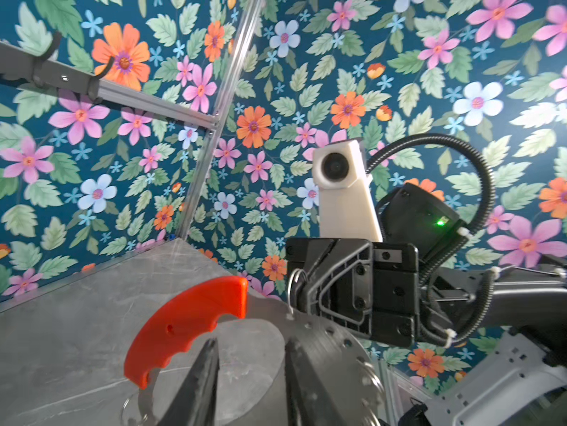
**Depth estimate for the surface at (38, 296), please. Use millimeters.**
about 408 mm

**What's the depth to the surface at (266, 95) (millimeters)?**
about 733 mm

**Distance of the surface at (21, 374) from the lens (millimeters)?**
about 307 mm

